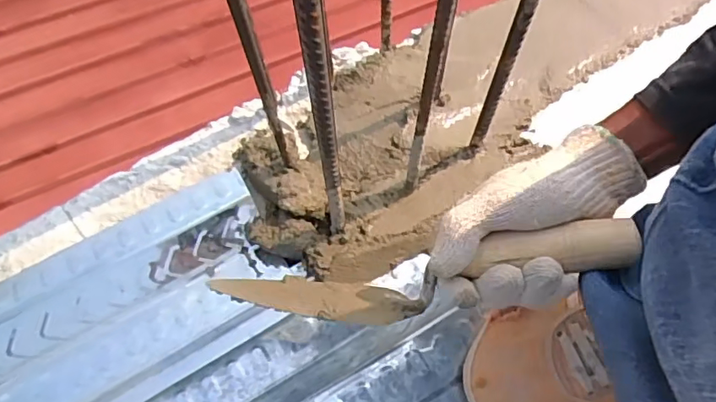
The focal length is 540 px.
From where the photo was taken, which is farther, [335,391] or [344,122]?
[344,122]

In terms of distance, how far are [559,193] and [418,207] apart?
0.684 ft

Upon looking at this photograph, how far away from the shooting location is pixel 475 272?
1.234 feet

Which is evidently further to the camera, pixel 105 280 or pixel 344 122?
pixel 344 122

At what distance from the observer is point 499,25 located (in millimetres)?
678

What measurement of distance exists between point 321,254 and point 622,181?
0.902ft

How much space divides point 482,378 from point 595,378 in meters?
0.083

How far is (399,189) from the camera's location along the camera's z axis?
21.96 inches

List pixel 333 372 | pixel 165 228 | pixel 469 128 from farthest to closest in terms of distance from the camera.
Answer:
pixel 469 128, pixel 165 228, pixel 333 372

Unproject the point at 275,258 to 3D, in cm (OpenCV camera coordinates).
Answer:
(-8.6, 6.1, 56.2)

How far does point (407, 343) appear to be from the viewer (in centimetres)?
47.3

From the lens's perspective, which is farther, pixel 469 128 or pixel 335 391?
pixel 469 128

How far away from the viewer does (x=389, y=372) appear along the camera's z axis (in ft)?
1.510

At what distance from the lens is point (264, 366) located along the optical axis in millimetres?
510

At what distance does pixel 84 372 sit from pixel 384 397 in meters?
0.285

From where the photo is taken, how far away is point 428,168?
1.921 ft

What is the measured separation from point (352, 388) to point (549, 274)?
0.670 feet

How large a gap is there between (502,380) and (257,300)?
20.2 cm

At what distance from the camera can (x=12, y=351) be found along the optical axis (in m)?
0.498

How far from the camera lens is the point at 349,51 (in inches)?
25.87

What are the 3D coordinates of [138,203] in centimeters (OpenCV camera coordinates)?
(-24.5, 0.2, 59.6)

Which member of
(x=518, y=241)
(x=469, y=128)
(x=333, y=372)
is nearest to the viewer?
(x=518, y=241)

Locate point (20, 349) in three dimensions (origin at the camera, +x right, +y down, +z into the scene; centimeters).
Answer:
(-31.5, 13.8, 49.9)
